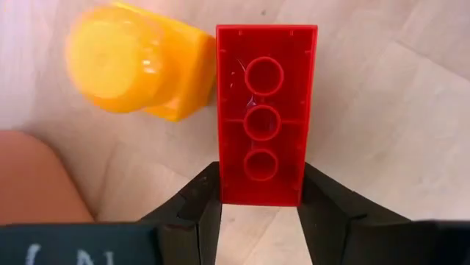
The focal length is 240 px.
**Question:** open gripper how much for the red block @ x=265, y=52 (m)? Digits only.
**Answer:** 0.031

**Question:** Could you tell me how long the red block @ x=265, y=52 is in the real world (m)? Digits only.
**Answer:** 0.063

